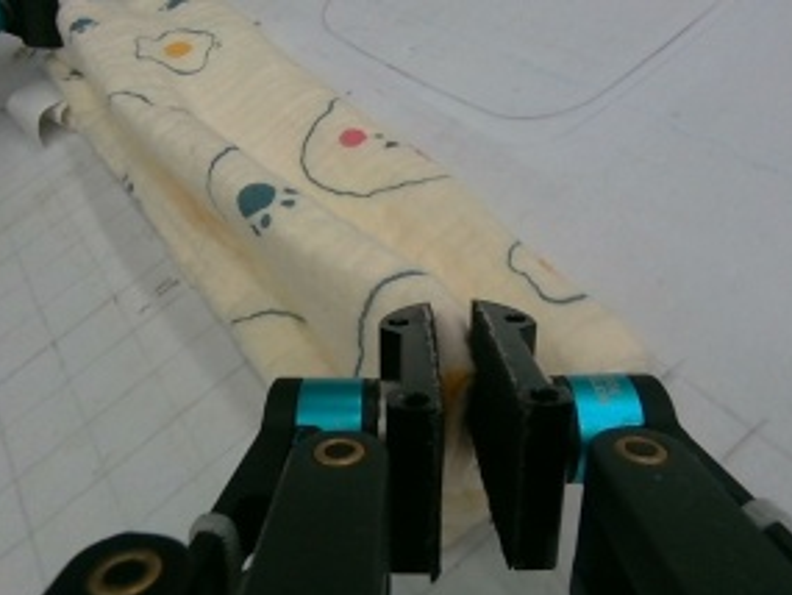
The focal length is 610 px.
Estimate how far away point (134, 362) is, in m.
0.178
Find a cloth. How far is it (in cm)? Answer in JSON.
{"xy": [320, 229], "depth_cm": 14.1}
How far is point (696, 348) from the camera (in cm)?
13.1
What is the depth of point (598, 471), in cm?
6.6
